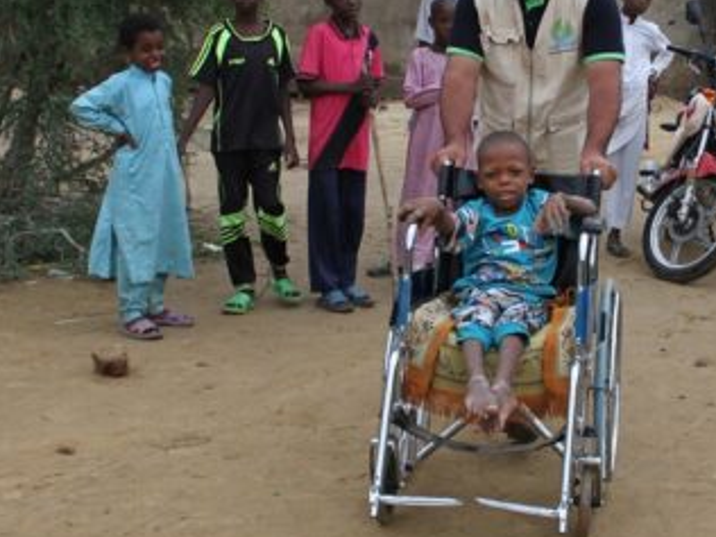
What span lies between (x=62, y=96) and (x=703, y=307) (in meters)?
3.61

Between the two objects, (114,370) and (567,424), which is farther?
(114,370)

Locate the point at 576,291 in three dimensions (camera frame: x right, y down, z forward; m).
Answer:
(0.65, 0.07, 4.34)

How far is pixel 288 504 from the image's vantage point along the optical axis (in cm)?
455

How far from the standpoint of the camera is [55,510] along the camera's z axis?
14.7 feet

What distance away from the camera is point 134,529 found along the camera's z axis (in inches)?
171

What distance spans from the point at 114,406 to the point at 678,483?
217 centimetres

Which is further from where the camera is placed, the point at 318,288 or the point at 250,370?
the point at 318,288

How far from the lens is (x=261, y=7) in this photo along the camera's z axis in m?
7.32

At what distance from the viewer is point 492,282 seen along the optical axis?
4516mm

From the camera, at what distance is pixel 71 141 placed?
27.0 ft

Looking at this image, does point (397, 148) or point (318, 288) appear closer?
point (318, 288)

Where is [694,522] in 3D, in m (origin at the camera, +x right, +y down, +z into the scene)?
(1.01, 0.77, 4.34)

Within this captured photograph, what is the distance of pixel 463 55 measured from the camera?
4.82 metres

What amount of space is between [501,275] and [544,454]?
90 centimetres

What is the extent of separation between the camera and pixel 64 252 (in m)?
8.24

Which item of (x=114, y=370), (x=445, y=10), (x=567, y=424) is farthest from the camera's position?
(x=445, y=10)

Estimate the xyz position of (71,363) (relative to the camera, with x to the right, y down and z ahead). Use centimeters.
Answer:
(-118, 39, 629)

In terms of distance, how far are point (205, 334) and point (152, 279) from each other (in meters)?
0.36

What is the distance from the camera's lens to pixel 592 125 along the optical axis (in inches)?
182

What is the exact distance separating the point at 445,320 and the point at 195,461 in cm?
115

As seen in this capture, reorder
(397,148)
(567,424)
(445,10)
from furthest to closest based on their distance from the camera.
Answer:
(397,148) → (445,10) → (567,424)

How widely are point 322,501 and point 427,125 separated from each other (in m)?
3.38
